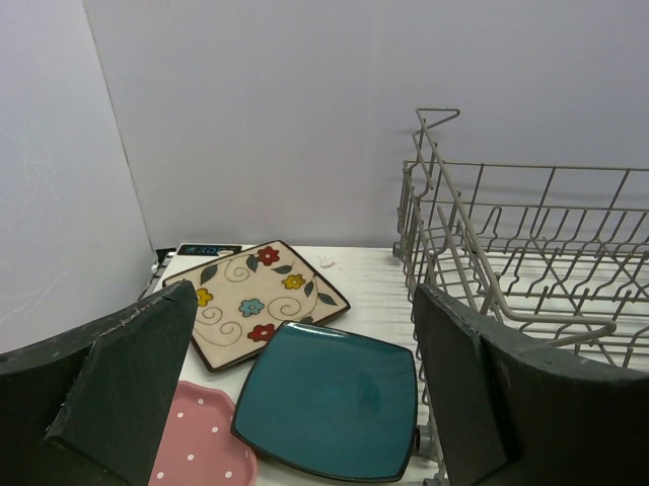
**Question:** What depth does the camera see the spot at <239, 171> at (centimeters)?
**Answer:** 64.0

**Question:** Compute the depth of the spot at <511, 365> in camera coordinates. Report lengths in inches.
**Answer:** 2.9

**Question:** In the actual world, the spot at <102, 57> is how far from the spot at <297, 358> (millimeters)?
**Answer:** 480

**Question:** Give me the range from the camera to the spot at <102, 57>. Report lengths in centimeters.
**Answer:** 53.7

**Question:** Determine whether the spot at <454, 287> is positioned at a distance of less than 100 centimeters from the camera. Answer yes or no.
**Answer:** yes

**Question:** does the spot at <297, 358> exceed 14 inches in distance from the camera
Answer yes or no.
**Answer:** yes

